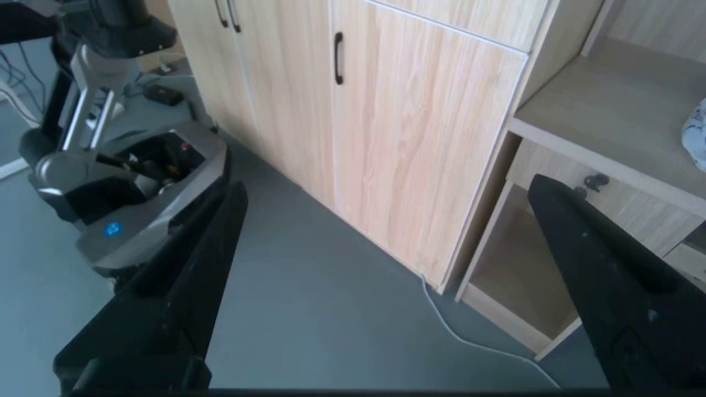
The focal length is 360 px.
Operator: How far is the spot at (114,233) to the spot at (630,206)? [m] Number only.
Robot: 1.186
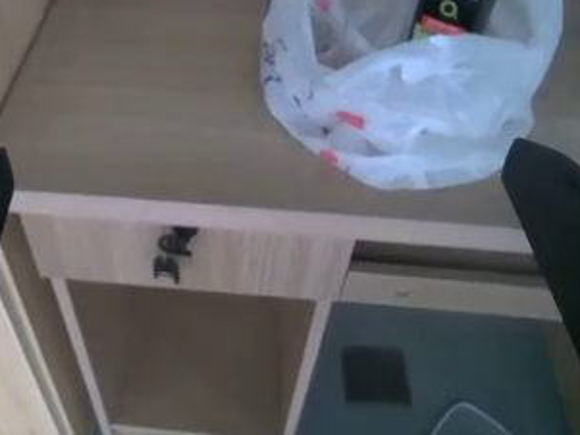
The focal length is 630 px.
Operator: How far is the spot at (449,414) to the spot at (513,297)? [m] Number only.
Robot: 0.582
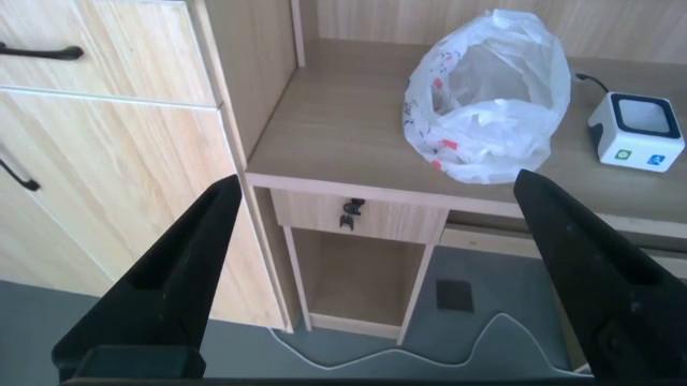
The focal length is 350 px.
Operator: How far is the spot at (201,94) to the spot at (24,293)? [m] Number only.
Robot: 1.115
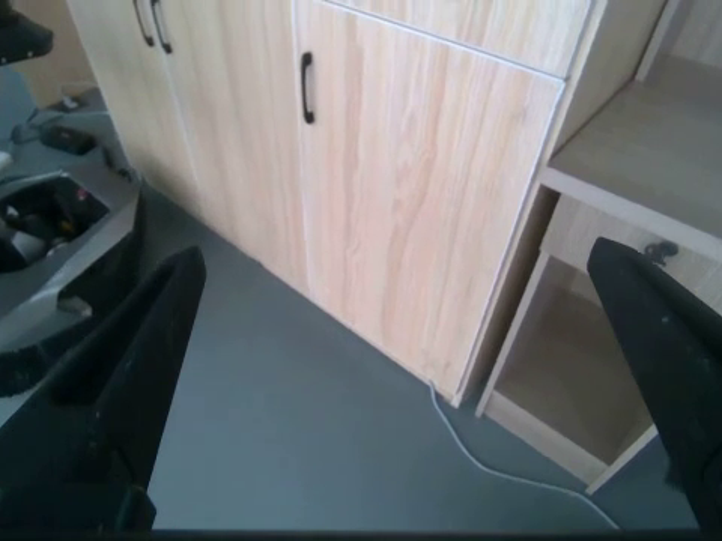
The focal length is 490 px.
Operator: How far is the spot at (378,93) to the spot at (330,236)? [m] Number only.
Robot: 0.356
